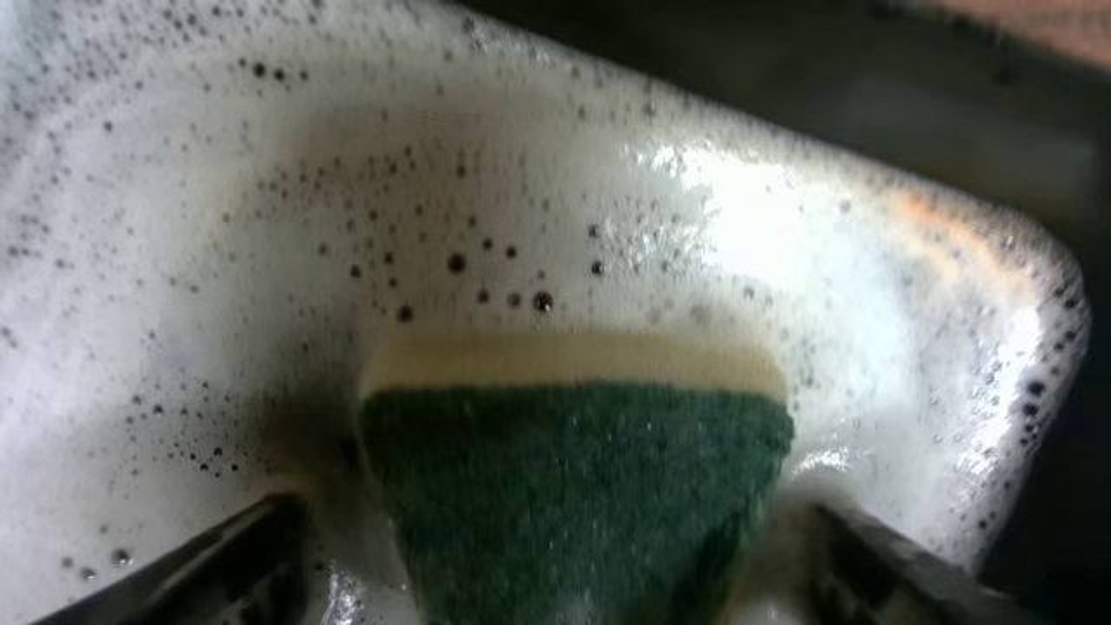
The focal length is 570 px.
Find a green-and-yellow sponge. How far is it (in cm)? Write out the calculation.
Location: (573, 460)
Edges: (368, 476), (778, 476)
Size in the image = 778 - 368 = 410 px
Actual size ≈ 5.7 cm
Depth = focal length × actual size / size in the image = 570 × 5.7 / 410 = 7.9 cm
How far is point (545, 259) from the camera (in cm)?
8.1
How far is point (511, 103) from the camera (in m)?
0.08
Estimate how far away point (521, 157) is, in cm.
8.1
